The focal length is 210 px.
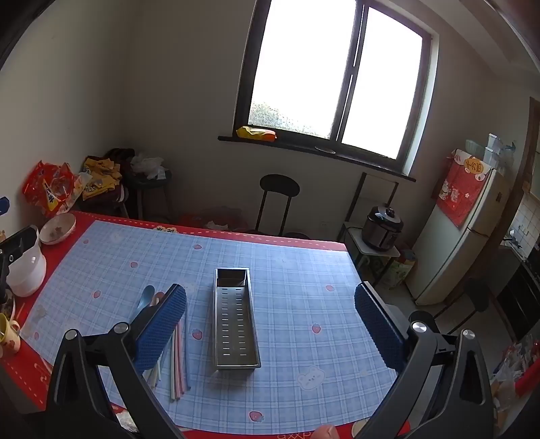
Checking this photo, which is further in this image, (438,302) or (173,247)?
(438,302)

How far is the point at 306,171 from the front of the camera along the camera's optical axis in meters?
1.39

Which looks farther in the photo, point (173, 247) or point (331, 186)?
point (331, 186)

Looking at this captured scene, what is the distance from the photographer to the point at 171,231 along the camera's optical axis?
2.328 feet

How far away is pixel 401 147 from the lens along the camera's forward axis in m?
1.42

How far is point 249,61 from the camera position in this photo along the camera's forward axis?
1032 mm

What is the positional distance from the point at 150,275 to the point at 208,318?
225mm

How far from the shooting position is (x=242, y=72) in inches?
41.27

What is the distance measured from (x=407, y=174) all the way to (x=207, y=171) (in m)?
1.60

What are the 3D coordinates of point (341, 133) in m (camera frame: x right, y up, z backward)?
(0.536, 0.666, -1.360)

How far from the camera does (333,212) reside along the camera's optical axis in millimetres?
1591

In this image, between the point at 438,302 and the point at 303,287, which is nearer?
the point at 303,287

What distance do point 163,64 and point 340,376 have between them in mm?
1717

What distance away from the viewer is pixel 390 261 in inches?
56.42

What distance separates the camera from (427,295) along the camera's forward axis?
1389 mm

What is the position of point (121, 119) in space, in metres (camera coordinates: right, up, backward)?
(-1.049, 0.748, -1.067)

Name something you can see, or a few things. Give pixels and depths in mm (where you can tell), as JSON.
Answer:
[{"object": "yellow mug", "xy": [8, 332]}, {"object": "rice cooker", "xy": [382, 228], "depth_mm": 1245}, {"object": "black stool", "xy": [280, 184], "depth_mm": 1246}, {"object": "fridge", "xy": [462, 236]}, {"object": "chopsticks", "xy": [179, 365], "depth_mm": 342}, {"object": "blue spoon", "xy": [146, 297], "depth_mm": 452}]

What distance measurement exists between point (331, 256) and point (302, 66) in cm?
123.1
